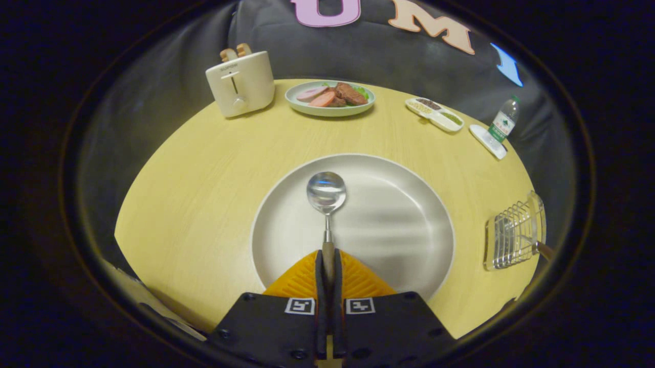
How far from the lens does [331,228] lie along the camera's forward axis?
0.598 ft

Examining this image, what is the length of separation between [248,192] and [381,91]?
0.511 metres

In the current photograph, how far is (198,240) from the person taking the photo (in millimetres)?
170

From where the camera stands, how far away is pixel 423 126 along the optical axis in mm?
320

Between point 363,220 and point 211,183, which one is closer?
point 363,220

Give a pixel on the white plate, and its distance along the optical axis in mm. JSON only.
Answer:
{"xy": [399, 224], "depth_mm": 184}

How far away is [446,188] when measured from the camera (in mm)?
225

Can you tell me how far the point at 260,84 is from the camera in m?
0.274

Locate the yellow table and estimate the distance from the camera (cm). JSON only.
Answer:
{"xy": [204, 168], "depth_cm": 24.2}

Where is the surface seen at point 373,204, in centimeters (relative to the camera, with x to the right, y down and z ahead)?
(5.3, 2.0, 19.9)

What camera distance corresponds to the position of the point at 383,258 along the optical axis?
0.163 metres

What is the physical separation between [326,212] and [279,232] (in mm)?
58

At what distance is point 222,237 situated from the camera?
17.6cm

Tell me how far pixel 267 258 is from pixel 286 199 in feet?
0.264

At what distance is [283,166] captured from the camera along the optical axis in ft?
0.801

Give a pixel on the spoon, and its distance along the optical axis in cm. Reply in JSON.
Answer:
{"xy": [327, 204], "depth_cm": 18.8}

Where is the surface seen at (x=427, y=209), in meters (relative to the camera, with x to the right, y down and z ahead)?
(0.121, 0.027, 0.184)

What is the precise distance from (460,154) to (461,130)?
0.482 ft

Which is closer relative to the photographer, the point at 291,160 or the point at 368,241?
the point at 368,241

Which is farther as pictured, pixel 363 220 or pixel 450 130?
pixel 450 130
